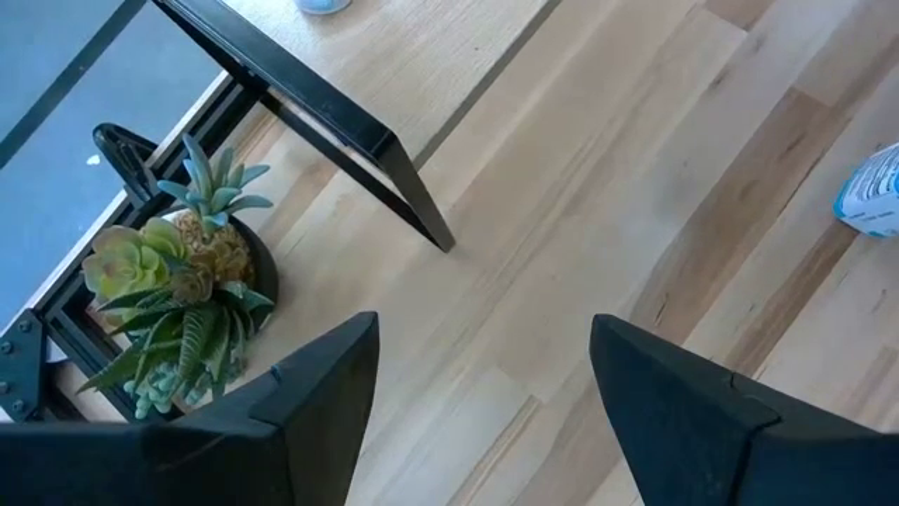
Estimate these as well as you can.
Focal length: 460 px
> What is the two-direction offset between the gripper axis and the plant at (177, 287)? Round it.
Left by 16 centimeters, down by 4 centimeters
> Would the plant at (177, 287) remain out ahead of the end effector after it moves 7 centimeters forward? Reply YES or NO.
YES
